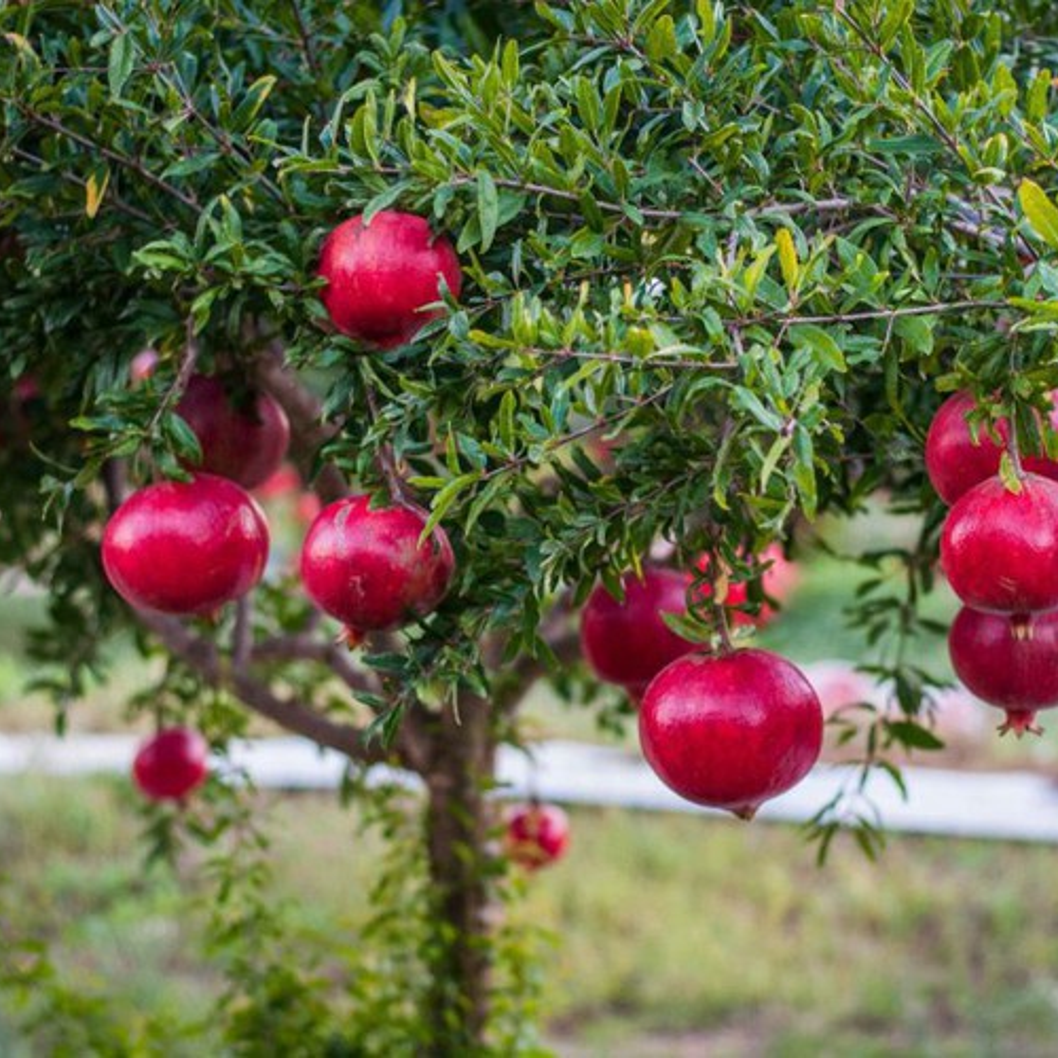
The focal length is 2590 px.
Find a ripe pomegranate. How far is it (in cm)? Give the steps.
Location: (731, 728)
Edges: (640, 728), (824, 726)
Apparent size = √((824 − 640)² + (728 − 726)²) = 184 px
Real size ≈ 9.2 cm
Distance = focal length × real size ÷ apparent size = 2590 × 9.2 ÷ 184 = 129.5 cm
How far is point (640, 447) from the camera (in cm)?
126.9
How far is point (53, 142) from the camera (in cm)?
136.5
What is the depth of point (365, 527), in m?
1.298
